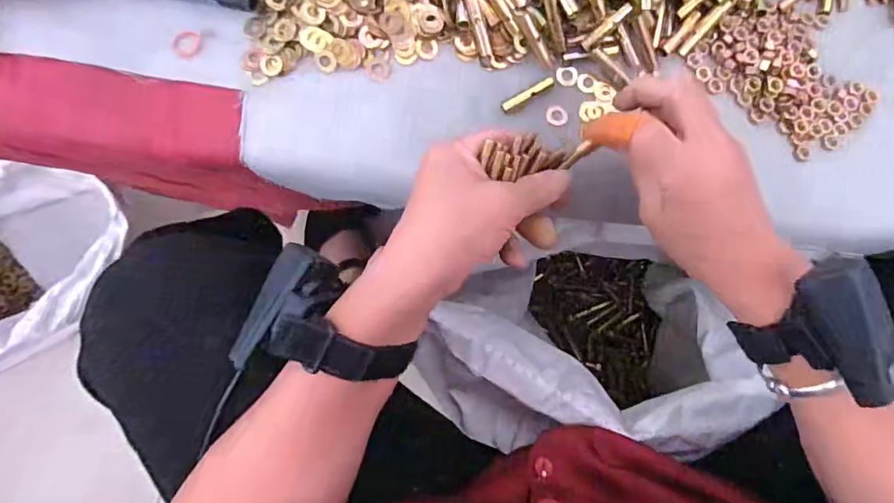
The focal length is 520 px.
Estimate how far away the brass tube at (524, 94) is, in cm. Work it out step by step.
Endpoints: (501, 110), (554, 80)
True span ~ 4.4 cm
Span in pixels = sqrt((554 - 501)**2 + (110 - 80)**2) = 61 px
Distance = focal length * true span / span in pixels = 520 * 4.4 / 61 = 37.5 cm
